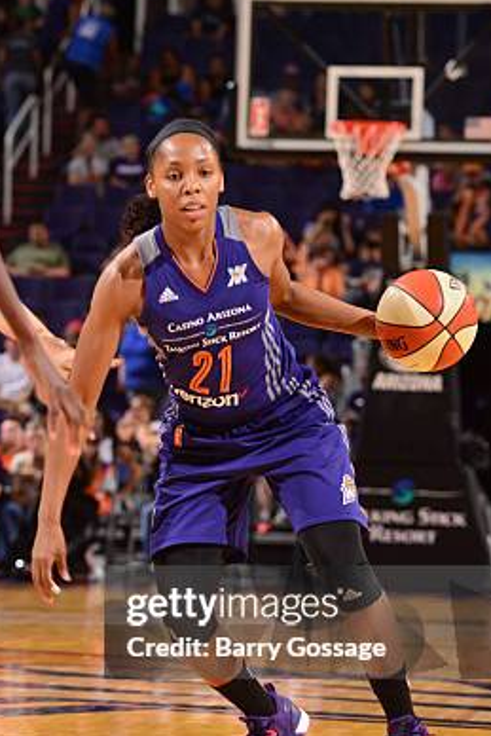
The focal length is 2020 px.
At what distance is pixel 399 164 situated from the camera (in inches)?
544

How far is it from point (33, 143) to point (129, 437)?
6.69 m

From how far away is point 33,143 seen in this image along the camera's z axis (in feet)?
68.5

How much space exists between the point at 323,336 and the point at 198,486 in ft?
36.0

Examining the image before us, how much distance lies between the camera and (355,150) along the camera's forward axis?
44.2 feet

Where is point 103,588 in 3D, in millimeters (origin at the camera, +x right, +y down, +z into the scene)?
(-986, 1531, 13963)

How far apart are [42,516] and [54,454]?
0.18 metres

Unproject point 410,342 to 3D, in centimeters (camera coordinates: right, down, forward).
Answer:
(51, -8, 626)

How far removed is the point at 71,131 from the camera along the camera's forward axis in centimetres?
2192

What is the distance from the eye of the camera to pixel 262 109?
14013mm

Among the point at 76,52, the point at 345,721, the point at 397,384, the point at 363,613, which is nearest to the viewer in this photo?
the point at 363,613

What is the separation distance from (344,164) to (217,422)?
296 inches

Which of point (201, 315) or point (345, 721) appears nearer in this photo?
point (201, 315)

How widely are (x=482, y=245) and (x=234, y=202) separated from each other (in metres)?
2.95

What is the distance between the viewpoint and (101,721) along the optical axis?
24.1ft

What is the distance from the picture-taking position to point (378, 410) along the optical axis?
13.6 meters

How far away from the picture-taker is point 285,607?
32.4ft

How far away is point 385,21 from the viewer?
45.3 feet

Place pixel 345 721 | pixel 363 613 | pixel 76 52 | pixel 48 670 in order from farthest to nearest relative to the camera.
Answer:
pixel 76 52 → pixel 48 670 → pixel 345 721 → pixel 363 613

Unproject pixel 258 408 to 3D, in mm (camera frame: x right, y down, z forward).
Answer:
(40, 122, 6065)

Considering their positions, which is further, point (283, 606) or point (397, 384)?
point (397, 384)

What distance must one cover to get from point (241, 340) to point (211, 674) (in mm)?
1017

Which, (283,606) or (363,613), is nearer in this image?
(363,613)
